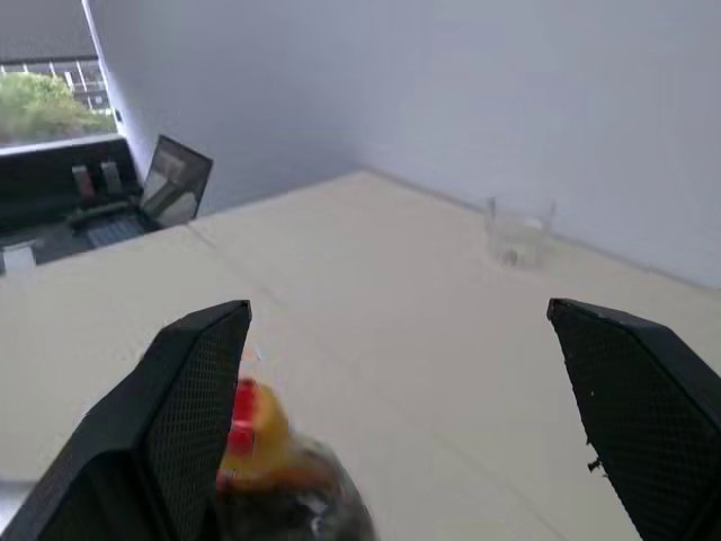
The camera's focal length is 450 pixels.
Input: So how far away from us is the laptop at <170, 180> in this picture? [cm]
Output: 96.9
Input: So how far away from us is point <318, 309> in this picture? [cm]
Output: 51.4
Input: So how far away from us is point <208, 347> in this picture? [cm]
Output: 7.8
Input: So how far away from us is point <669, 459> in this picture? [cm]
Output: 6.4
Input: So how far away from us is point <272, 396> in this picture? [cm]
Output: 15.6
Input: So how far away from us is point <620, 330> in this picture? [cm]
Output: 7.7
